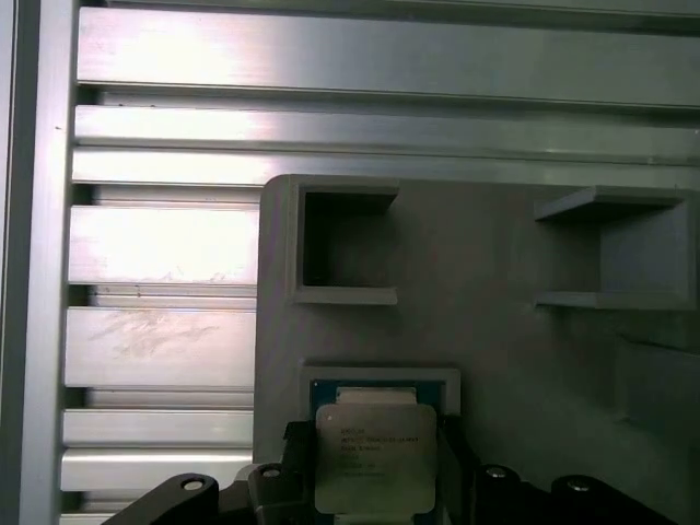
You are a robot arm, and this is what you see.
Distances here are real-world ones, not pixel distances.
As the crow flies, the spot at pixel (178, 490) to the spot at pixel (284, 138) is 129 millimetres.
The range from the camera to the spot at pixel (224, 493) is 106 millimetres.
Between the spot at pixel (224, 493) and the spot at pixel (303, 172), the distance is 117 millimetres.
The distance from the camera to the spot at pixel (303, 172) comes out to 175 millimetres.
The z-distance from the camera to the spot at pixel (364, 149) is 176 millimetres.
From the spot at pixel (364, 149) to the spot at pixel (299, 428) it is 109 millimetres.
